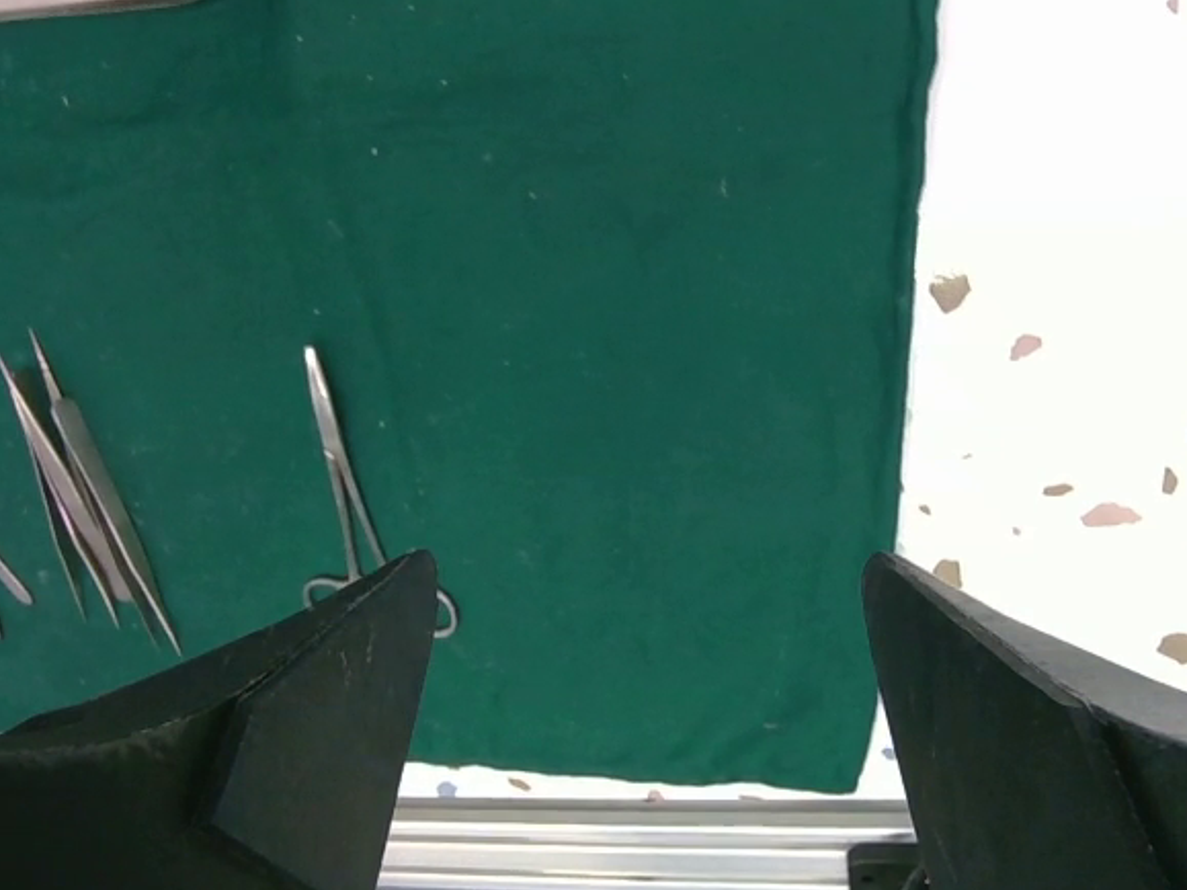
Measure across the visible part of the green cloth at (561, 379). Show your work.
Physical size ≈ 31.8 cm
Endpoints: (60, 379), (905, 379)
Apparent size = 905 - 60 = 845 px
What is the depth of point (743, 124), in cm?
23.3
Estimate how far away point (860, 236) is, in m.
0.245
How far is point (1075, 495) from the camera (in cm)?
28.6
